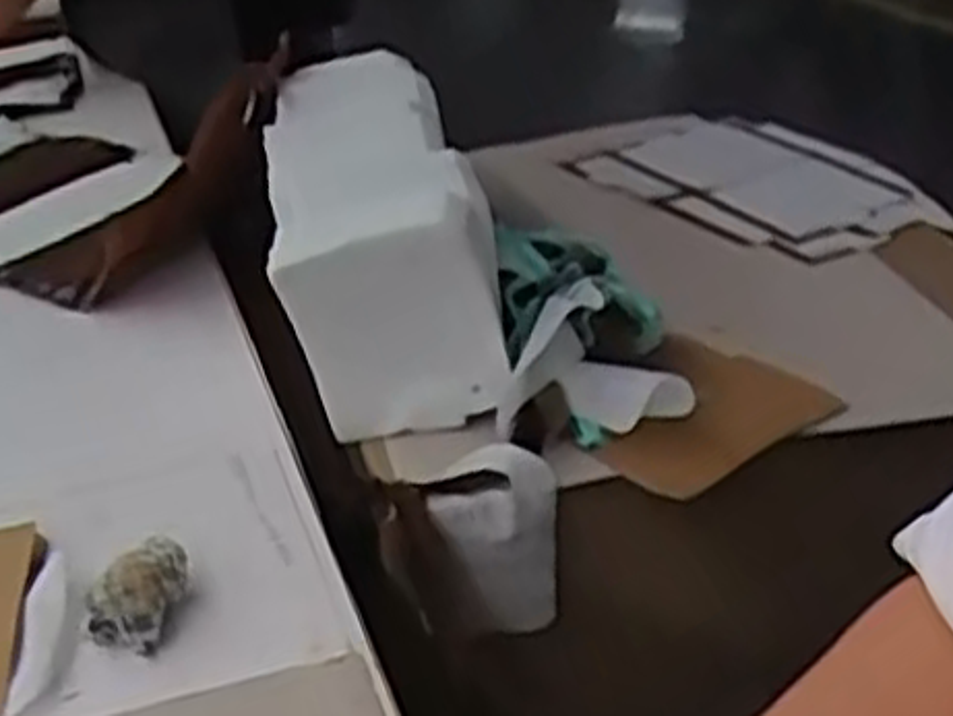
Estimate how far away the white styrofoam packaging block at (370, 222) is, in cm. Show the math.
Endpoints: (355, 54), (407, 432)
True size ≈ 25.2 cm
Size in pixels = √((407 - 355)² + (432 - 54)²) = 382 px
Focal length ≈ 1350 px
Distance from the camera = focal length × true size / size in pixels = 1350 × 25.2 / 382 = 89.1 cm
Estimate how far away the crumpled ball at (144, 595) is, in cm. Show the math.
Endpoints: (168, 536), (106, 647)
True size ≈ 5.6 cm
Size in pixels = √((168 - 106)² + (647 - 536)²) = 127 px
Distance from the camera = focal length × true size / size in pixels = 1350 × 5.6 / 127 = 59.5 cm
